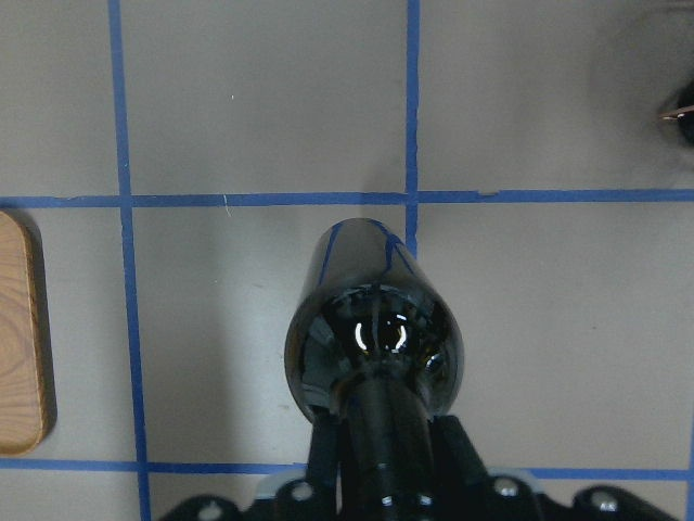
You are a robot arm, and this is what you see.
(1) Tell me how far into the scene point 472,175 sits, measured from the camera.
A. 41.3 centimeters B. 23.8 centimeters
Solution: A.
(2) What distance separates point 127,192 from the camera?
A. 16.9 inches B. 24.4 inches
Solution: A.
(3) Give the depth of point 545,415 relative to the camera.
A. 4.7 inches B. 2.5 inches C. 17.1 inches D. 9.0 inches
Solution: C.
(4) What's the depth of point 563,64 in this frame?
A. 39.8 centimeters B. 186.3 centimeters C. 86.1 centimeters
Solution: A.
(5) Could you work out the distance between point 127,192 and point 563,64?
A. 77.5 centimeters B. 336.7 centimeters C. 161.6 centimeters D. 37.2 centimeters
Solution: D.
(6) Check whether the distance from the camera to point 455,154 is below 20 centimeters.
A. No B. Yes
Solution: A.
